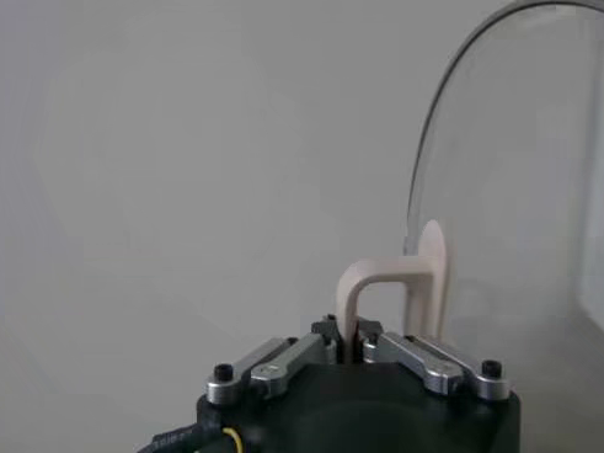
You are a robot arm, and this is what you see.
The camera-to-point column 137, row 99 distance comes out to 599 mm.
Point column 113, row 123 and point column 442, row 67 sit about 478 mm from each other.
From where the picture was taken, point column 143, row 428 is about 824 mm away.
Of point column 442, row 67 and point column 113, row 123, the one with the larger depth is point column 113, row 123.
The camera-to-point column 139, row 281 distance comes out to 710 mm.
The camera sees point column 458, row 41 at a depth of 509 mm.
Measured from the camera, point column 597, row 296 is 532 mm away.
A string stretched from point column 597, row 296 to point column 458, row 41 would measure 394 mm.
